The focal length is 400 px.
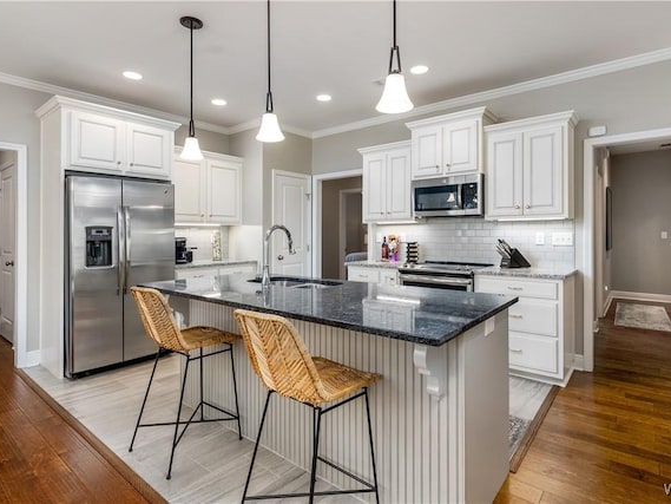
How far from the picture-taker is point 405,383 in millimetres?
1786

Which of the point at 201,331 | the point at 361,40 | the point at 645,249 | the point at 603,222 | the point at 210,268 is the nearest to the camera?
the point at 201,331

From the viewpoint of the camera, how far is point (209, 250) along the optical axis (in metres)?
5.46

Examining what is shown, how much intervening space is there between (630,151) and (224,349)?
7663 mm

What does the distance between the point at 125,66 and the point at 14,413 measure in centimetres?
288

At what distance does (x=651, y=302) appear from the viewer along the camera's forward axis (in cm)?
696

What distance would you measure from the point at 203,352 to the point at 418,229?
2831mm

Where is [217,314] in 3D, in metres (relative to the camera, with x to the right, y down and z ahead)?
(-0.81, 0.43, 2.78)

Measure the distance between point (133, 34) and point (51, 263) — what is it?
2191 mm

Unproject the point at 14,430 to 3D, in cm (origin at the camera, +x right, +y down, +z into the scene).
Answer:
(-210, 117, 269)

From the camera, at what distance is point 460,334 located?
151 cm

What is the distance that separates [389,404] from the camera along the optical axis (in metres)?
1.84

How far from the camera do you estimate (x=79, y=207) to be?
3586mm

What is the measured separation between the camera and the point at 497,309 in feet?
5.81

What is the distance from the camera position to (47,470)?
2.24m

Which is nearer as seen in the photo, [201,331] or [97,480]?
[97,480]

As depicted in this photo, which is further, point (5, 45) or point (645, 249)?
point (645, 249)

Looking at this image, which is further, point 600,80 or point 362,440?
point 600,80

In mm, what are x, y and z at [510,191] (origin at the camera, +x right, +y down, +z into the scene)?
(1622, -558, 3732)

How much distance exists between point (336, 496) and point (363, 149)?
3698mm

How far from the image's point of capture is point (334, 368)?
6.09 ft

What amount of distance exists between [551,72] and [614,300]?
5320mm

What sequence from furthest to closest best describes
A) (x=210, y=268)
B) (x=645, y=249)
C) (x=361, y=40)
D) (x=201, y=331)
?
1. (x=645, y=249)
2. (x=210, y=268)
3. (x=361, y=40)
4. (x=201, y=331)
